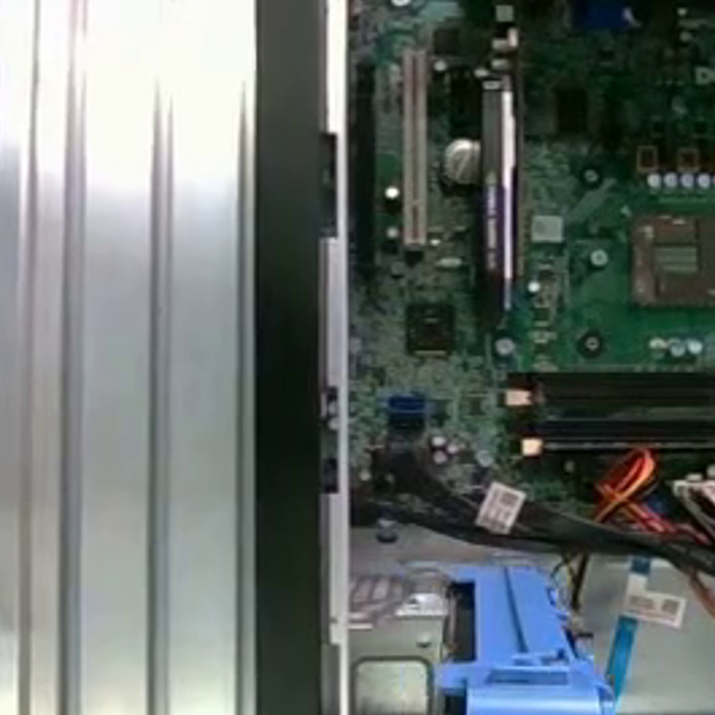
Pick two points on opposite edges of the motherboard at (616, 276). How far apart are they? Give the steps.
Physical span ≈ 20.2 cm
Opposite edges: (600, 478), (636, 29)
Span in the image = √((636 - 600)² + (478 - 29)²) = 450 px
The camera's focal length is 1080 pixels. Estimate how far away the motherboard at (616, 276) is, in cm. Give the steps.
Distance from the camera = focal length · physical span / span in the image = 1080 · 20.2 / 450 = 48.5 cm
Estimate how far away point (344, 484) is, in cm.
32.2
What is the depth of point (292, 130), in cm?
31.3
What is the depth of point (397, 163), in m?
0.465
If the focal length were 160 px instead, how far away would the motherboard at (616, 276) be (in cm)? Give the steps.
Distance from the camera = focal length · physical span / span in the image = 160 · 20.2 / 450 = 7.2 cm
